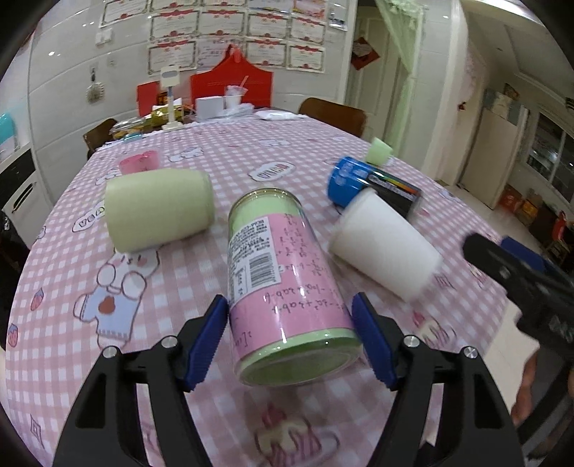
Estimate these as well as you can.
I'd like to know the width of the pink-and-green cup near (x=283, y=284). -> about 57mm
